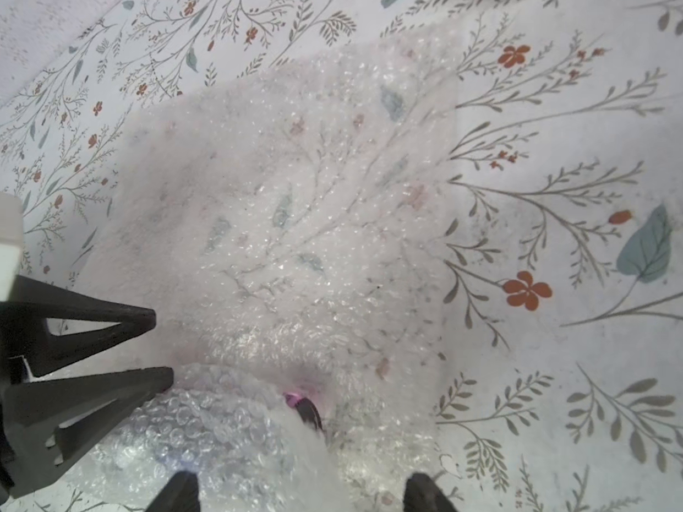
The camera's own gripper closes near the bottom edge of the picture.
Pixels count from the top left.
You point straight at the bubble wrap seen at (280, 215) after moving 16 millimeters left and 12 millimeters up.
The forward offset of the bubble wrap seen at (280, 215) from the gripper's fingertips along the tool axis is 192 millimeters.
